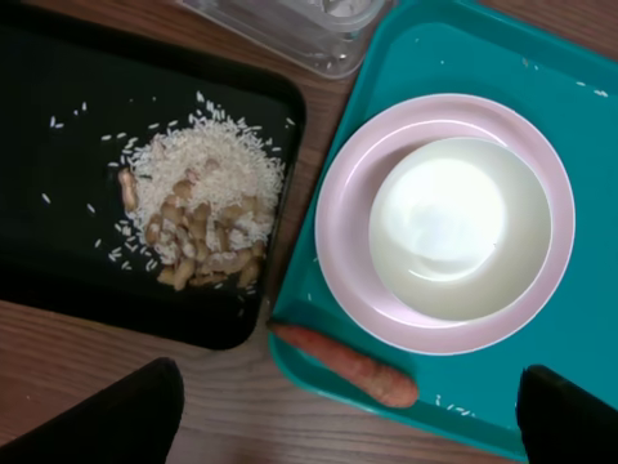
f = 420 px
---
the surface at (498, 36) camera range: 28.3 cm
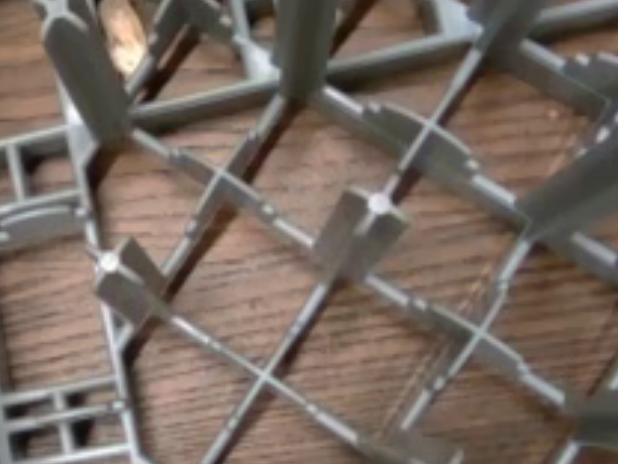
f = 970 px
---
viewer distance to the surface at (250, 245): 27.7 cm
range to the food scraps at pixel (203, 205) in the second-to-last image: 29.6 cm
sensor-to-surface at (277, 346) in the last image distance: 26.6 cm
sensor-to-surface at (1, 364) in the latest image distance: 25.9 cm
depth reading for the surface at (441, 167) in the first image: 29.4 cm
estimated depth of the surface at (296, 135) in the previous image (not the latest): 30.6 cm
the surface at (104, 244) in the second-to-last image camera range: 32.4 cm
